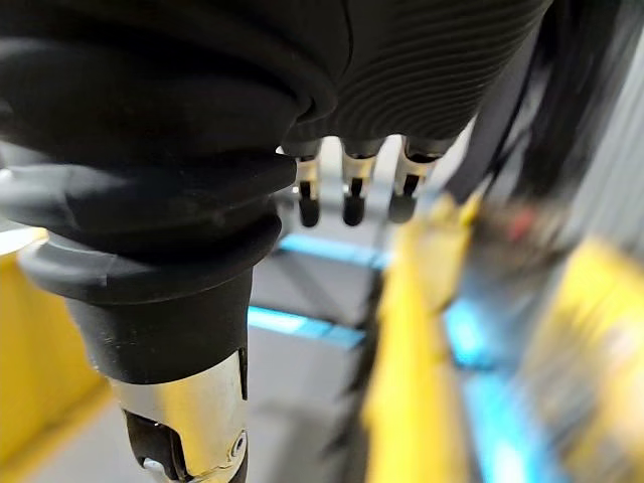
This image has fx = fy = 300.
Please tell me the depth of point (184, 408) as seen from the camera. Reply in plain English. Estimated at 7.5 cm.
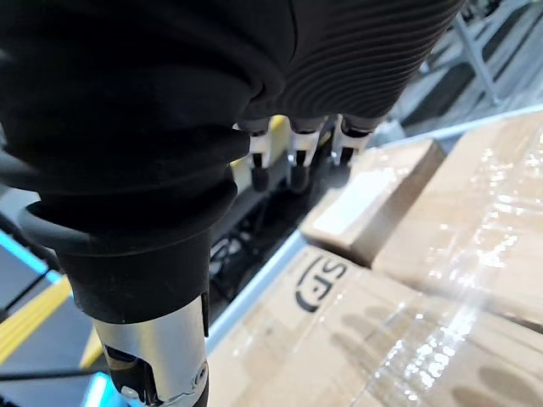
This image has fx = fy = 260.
Please tell me the depth of point (260, 157) as seen from the camera. Reply in plain English. Estimated at 14.7 cm.
